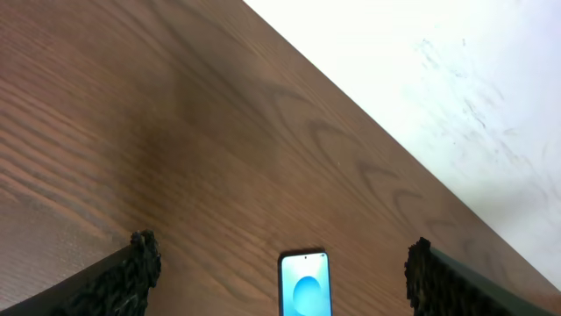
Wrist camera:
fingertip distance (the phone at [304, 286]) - 28.7 cm
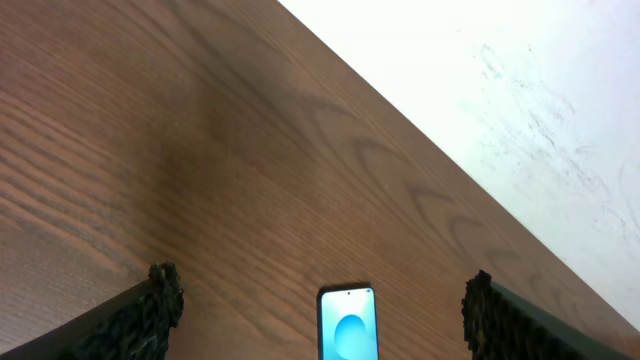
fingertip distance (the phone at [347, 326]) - 28.7 cm
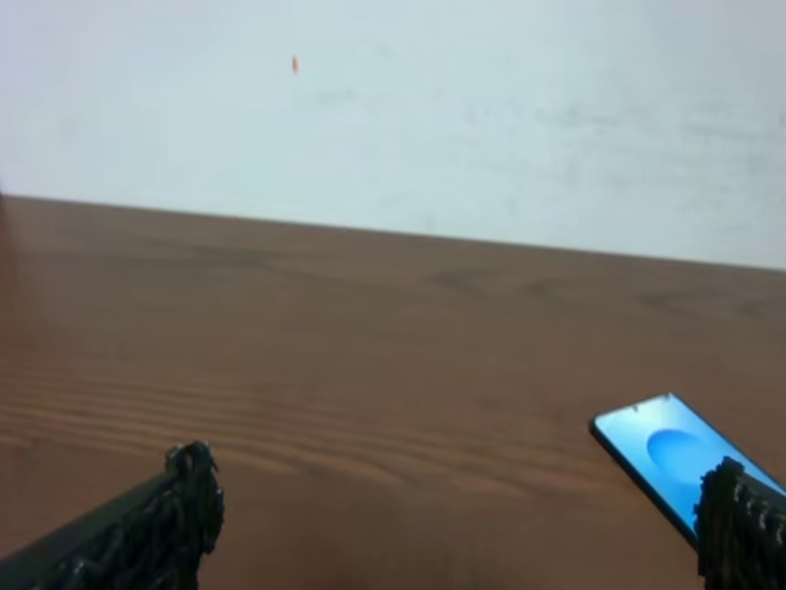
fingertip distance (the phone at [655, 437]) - 28.5 cm
